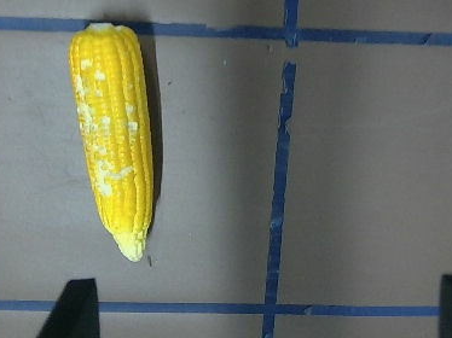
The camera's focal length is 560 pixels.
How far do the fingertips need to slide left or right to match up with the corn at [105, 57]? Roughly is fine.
left: 0.09 m

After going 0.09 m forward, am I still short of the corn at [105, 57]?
yes

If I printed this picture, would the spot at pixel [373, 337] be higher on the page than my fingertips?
no

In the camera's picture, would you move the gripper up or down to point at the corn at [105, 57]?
up

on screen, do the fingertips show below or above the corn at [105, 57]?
below

